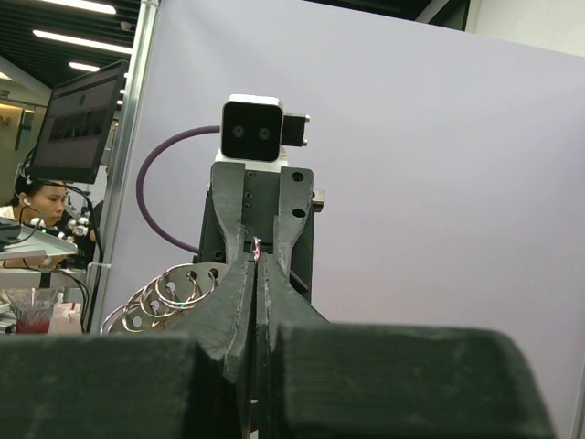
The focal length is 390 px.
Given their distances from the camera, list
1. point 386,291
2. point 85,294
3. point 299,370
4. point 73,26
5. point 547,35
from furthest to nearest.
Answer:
point 73,26, point 547,35, point 386,291, point 85,294, point 299,370

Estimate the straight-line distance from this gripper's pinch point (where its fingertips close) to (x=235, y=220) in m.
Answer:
0.074

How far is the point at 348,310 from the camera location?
80.7 centimetres

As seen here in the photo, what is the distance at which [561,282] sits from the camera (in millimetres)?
859

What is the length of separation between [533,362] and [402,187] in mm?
456

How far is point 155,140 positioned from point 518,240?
2.509ft

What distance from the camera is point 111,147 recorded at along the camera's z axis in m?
0.730

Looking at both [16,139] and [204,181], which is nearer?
[204,181]

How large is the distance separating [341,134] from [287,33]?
0.228m

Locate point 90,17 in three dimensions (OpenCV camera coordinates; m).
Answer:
(-1.973, -1.969, 3.624)

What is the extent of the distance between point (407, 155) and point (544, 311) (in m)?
0.434

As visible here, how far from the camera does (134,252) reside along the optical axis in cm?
74.4

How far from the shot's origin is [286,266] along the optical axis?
201mm

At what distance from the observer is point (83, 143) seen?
0.619 meters

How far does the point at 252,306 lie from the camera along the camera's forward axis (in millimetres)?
96

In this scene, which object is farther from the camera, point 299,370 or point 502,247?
point 502,247

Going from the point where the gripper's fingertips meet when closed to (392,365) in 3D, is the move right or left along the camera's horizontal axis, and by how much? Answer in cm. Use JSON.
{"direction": "right", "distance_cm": 2.8}

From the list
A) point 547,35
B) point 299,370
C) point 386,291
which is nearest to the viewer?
point 299,370

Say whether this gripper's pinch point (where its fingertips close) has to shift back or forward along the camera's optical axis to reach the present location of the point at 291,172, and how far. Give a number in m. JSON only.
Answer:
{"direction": "forward", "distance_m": 0.104}

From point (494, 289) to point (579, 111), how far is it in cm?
40.3

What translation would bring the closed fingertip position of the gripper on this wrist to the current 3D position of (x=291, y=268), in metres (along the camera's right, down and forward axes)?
(0.019, 0.011, 0.079)

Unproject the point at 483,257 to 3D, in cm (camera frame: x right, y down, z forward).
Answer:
(38.9, 7.8, 83.8)

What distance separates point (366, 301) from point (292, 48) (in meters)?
0.527

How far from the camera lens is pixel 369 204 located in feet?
2.647

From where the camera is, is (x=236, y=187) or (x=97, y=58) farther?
(x=97, y=58)

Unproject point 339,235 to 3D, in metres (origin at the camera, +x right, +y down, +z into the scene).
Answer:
(0.093, 0.032, 0.802)

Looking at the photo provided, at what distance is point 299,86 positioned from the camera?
783 millimetres
